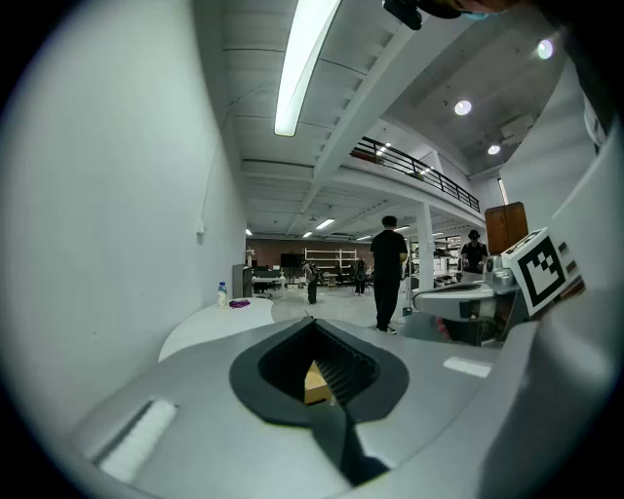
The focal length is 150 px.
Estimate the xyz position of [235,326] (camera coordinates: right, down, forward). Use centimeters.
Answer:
(-42.1, 45.3, 72.0)

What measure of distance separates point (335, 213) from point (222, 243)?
11.657ft

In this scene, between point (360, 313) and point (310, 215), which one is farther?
point (310, 215)

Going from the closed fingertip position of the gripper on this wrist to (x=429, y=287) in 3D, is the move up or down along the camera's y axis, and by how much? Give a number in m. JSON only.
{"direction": "down", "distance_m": 0.846}

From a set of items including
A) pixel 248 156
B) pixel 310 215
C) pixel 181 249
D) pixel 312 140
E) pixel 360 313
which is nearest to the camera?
pixel 181 249

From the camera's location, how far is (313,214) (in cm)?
428.4

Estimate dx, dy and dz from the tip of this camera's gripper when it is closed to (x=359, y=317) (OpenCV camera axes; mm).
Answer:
(1180, 1664, 3133)

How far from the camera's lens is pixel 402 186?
2.603 m

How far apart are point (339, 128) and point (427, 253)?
9.817ft

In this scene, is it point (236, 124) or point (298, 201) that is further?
point (298, 201)

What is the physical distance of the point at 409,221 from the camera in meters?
4.560

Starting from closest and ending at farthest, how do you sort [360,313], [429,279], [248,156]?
[248,156] < [429,279] < [360,313]

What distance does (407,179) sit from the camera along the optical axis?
2537 millimetres

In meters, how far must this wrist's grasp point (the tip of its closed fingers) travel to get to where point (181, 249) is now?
0.953

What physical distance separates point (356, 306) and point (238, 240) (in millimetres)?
3648

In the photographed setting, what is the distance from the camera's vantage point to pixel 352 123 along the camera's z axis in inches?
43.90

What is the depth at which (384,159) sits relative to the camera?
2788mm

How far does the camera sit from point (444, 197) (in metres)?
2.908

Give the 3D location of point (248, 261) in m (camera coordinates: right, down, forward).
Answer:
(-1.194, 0.299, 2.706)

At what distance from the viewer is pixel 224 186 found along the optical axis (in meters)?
1.369

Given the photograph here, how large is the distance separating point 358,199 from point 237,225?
279.9cm

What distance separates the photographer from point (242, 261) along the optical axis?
254.5 cm

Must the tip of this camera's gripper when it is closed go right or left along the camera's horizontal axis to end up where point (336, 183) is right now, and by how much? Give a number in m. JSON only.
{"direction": "right", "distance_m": 0.442}

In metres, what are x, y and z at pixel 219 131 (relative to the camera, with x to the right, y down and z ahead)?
(-0.777, -0.996, 0.954)

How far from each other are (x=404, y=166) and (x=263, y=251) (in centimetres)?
519.8

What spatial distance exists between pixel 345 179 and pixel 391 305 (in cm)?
219.6

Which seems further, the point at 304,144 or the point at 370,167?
the point at 370,167
